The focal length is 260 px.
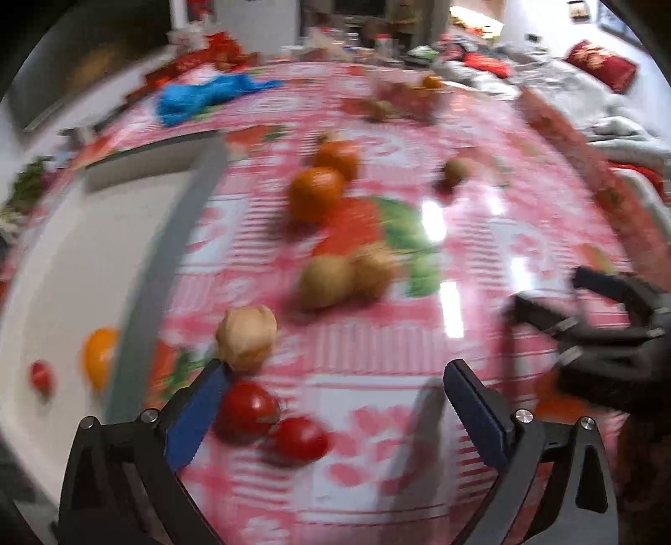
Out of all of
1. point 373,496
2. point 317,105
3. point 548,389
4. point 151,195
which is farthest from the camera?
point 317,105

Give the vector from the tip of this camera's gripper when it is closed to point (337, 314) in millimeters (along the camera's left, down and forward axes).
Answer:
(0, -21, 2)

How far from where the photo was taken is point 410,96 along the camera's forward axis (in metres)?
0.248

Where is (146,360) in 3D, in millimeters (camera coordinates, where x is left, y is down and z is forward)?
(97, 37, 101)

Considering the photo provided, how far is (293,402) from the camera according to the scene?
0.358ft

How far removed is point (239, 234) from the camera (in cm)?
15.8

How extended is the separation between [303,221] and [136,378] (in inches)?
5.06

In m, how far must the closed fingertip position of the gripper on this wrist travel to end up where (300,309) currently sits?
0.030

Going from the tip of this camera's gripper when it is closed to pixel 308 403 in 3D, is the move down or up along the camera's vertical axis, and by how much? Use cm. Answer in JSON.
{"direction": "down", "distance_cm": 1.8}

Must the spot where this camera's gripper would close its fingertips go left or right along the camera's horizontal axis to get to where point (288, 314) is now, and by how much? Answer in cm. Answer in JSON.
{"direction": "left", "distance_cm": 2.5}

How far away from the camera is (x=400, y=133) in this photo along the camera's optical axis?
0.799 feet

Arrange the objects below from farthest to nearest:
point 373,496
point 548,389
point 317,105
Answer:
point 317,105 → point 548,389 → point 373,496

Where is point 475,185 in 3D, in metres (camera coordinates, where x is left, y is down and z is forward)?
(-0.127, -0.094, 0.202)

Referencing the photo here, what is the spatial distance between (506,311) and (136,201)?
0.994ft

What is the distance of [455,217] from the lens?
0.176m

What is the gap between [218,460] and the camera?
9.1cm

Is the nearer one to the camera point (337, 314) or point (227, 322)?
point (227, 322)

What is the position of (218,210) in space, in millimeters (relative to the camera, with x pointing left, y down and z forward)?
(87, -56, 169)

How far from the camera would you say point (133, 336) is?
9.2 cm

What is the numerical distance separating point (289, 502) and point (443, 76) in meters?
2.605

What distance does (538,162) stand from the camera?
261 millimetres

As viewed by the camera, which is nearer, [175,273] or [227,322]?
[227,322]

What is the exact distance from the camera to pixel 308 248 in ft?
0.503

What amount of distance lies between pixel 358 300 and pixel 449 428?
0.082 m

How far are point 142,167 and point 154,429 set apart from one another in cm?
25.6

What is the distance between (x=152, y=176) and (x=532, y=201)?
1.264ft

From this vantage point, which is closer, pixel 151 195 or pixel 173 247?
pixel 173 247
